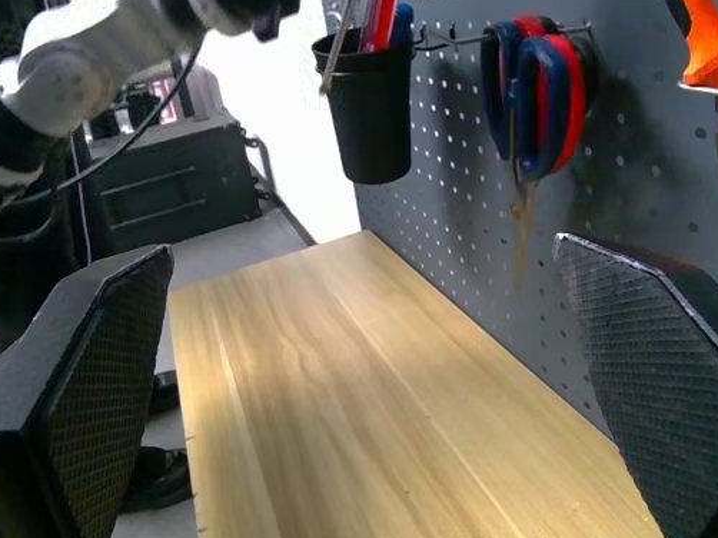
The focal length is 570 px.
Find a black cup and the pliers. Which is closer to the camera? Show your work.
Black cup: pixel (361, 113), depth ≈ 43.2 cm
Pliers: pixel (688, 2), depth ≈ 19.3 cm
Depths: 19.3 < 43.2
Closer: pliers
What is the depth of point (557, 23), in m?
0.329
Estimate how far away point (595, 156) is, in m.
0.332
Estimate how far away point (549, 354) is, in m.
0.437
